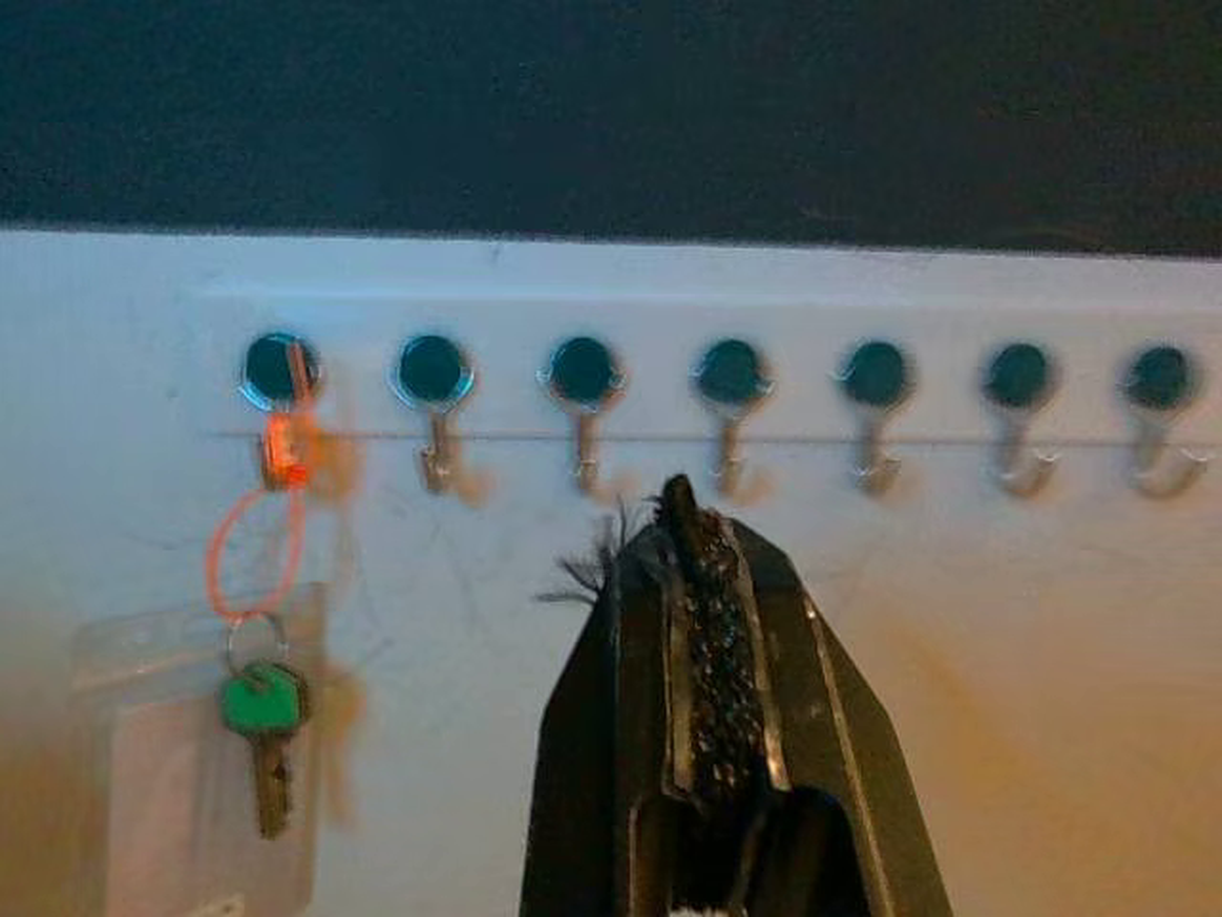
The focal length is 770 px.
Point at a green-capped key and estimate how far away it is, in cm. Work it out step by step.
Pixel: (264, 702)
Opposite edges: (265, 661), (265, 835)
Apparent size = 835 - 661 = 174 px
Real size ≈ 4.9 cm
Depth = focal length * real size / apparent size = 770 * 4.9 / 174 = 21.7 cm
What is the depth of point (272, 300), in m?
0.206
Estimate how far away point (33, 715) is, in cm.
20.9
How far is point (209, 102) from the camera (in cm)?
20.3
